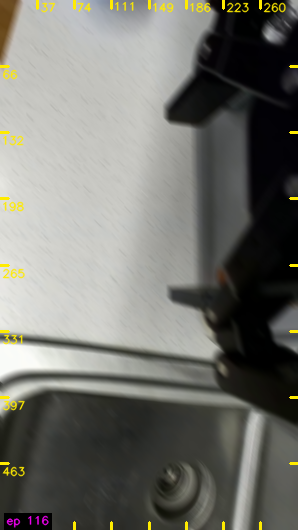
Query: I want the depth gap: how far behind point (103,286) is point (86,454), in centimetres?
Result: That's about 10.1 cm.
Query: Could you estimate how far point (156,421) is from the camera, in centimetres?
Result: The depth is 47.5 cm.
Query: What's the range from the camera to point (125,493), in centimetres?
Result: About 45.3 cm.
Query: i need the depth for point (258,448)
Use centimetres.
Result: I'd estimate 48.7 cm.
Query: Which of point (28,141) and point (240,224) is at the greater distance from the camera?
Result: The more distant is point (240,224).
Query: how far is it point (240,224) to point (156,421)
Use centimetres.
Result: 32.8 cm or so.
